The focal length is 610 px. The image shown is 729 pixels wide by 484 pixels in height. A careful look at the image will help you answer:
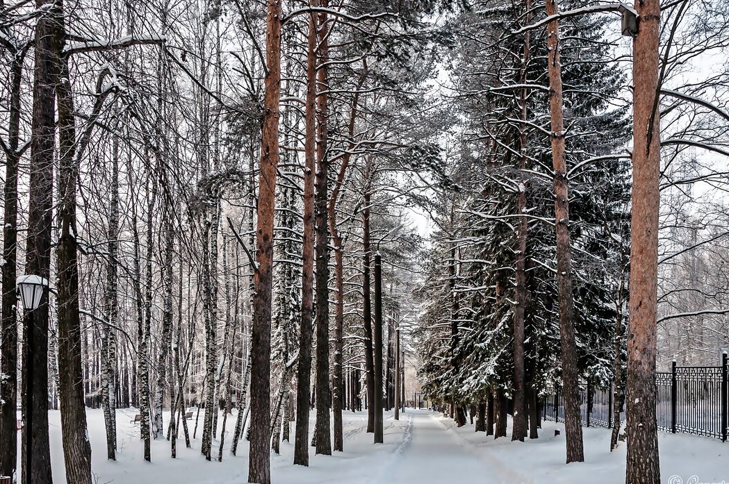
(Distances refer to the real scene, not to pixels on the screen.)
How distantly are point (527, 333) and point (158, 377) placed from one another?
1096 cm

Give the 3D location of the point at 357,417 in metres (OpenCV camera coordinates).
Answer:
(-0.45, 11.31, 39.23)

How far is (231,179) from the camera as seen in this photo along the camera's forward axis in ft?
40.8

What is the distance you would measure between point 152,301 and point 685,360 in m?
31.8

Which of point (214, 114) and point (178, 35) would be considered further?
point (214, 114)

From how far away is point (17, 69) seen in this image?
7.28 meters

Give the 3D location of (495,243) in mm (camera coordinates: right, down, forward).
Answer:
(4148, 44, 19302)

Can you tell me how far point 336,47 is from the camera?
581 inches

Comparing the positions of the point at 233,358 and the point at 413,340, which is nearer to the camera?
the point at 233,358

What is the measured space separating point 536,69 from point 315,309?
945 centimetres

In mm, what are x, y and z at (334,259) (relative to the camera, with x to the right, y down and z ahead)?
(-1247, 725, 25429)

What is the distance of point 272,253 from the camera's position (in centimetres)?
955

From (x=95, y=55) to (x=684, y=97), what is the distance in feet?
23.4

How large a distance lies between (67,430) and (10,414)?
2.90 meters

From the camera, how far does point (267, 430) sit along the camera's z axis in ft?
31.6

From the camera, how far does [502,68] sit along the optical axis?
15.6 metres

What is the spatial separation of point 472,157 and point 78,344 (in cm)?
1334

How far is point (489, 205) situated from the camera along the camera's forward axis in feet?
65.7

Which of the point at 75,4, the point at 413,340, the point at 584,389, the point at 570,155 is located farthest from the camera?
the point at 413,340

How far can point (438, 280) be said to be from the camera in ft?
87.1

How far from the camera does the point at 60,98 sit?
695cm

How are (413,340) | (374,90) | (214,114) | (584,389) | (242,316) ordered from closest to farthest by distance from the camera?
(214,114), (374,90), (584,389), (242,316), (413,340)

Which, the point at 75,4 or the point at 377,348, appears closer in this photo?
the point at 75,4
